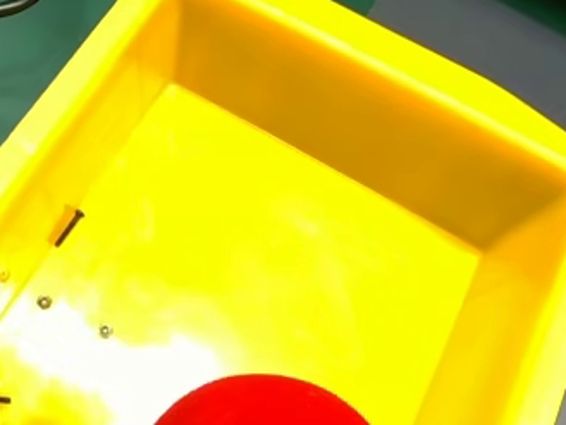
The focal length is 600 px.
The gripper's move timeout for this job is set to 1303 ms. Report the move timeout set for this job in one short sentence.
The move timeout is set to 1303 ms.
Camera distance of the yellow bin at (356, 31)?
~17.1 cm
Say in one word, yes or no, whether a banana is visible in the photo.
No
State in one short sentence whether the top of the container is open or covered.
The top of the container is open.
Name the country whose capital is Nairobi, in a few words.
Kenya
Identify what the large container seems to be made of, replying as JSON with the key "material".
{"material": "plastic"}
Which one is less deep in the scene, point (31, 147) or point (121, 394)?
point (31, 147)
